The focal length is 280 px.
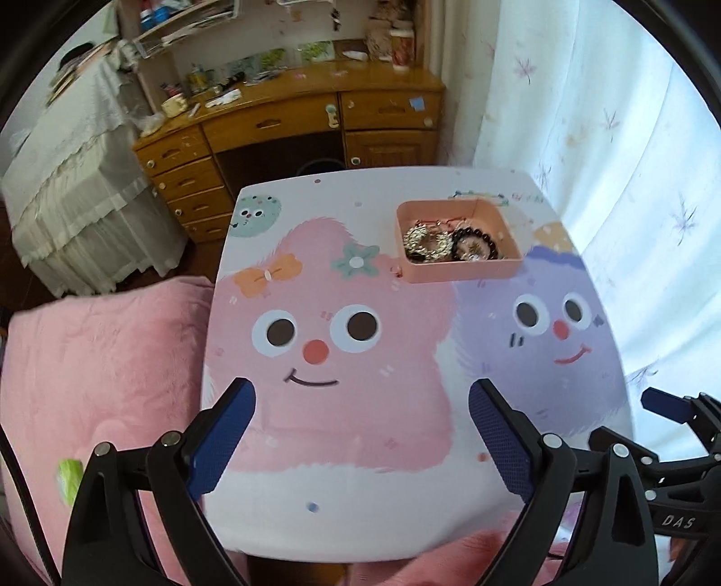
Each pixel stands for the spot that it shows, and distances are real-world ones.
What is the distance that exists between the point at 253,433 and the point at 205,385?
10.2 centimetres

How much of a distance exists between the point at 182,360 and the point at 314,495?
1.428ft

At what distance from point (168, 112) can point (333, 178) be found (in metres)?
0.884

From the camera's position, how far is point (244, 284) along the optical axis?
409mm

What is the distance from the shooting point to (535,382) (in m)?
0.311

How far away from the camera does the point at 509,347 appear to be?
33.8cm

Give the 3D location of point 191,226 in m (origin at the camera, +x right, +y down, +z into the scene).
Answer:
(-0.811, -0.382, 1.125)

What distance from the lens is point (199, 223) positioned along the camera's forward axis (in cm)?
112.0

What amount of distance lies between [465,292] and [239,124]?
35.08 inches

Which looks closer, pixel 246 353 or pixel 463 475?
pixel 463 475

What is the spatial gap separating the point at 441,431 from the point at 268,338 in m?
0.255

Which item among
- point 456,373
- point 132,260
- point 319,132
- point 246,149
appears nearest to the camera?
point 456,373

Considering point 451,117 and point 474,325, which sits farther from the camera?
point 451,117

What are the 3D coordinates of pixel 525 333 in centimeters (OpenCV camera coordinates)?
(23.8, 3.9, 34.5)

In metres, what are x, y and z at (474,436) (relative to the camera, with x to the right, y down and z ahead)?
(0.141, 0.159, 0.290)

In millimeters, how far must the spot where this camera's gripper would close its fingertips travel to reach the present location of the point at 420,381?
219

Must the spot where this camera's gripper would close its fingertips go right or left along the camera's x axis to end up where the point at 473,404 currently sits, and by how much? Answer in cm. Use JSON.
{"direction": "right", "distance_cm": 4.8}

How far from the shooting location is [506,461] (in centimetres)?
7.3

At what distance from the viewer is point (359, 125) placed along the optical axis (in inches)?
31.22

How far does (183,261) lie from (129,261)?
34.1 cm

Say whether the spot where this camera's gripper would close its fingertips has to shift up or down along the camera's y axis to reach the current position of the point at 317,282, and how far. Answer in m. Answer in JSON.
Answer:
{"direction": "up", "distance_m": 0.069}

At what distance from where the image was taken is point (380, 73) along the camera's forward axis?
28.36 inches

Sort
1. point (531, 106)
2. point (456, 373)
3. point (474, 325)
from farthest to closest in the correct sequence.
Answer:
point (531, 106) → point (474, 325) → point (456, 373)

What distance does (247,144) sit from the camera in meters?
0.811

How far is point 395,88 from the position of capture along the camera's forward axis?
0.666 meters

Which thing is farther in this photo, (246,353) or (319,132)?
(319,132)

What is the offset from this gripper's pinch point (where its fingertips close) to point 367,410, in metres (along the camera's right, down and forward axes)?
(0.011, 0.090, 0.185)
